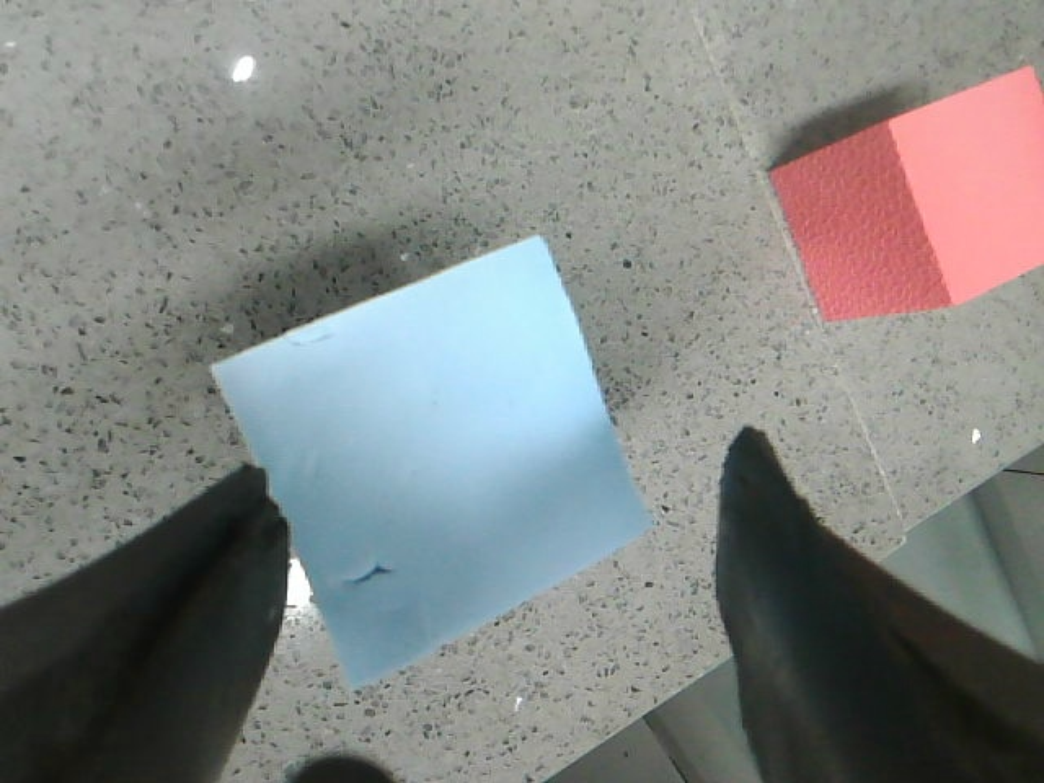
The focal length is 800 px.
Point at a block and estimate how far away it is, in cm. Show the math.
Pixel: (915, 212)
Endpoints: (898, 116), (968, 298)
Size in pixels = √((968 − 898)² + (298 − 116)²) = 195 px
Real size ≈ 5.9 cm
Distance from the camera = focal length × real size / size in pixels = 800 × 5.9 / 195 = 24.2 cm
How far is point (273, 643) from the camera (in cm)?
11.1
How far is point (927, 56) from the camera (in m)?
0.32
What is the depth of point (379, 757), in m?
0.25
